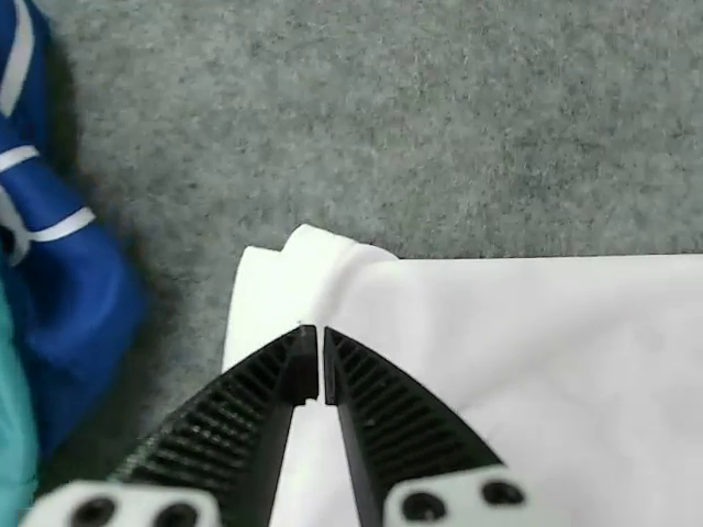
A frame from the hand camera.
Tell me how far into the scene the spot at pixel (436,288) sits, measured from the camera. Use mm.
172 mm.
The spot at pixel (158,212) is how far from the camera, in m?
0.170 m.
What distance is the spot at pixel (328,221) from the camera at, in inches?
7.0 in.
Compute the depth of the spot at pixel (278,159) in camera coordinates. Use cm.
17.7 cm.
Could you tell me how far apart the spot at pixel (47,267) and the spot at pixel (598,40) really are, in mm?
210 mm.
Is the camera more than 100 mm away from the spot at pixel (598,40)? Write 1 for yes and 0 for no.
1
